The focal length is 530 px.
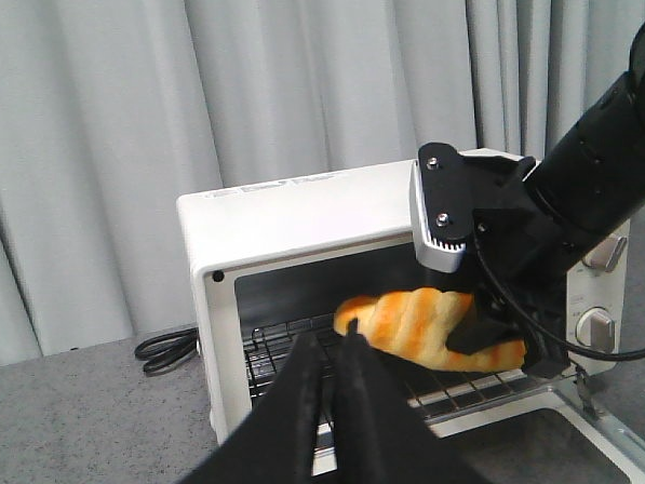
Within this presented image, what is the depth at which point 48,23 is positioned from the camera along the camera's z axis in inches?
22.30

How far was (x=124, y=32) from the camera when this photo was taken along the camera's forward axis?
591 millimetres

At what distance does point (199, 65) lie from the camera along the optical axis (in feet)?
2.076

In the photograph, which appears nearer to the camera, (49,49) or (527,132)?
(49,49)

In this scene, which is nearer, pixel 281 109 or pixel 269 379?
pixel 269 379

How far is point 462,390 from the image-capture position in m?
0.444

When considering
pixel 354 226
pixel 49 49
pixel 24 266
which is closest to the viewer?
pixel 354 226

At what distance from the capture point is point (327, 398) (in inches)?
4.19

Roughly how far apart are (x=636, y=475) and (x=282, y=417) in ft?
1.262

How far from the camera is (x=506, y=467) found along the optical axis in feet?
1.388

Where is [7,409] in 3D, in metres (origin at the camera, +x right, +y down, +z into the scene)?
(-0.321, 0.170, 0.558)

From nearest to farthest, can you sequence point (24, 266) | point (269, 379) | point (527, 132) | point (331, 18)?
point (269, 379) → point (24, 266) → point (331, 18) → point (527, 132)

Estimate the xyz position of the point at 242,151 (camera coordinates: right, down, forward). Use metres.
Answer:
(-0.103, -0.116, 0.680)

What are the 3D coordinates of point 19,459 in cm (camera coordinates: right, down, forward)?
(-26.7, 19.1, 48.5)

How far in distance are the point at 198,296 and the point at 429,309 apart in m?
0.159

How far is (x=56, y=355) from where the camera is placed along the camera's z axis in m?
0.651

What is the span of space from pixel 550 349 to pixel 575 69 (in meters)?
0.653

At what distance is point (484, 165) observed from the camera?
314mm

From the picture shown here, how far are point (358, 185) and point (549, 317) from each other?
0.743 feet

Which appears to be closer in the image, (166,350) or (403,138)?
(166,350)

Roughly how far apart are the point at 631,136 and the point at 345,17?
0.480m

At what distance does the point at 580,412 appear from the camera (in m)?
0.423

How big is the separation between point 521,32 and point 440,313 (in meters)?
0.574
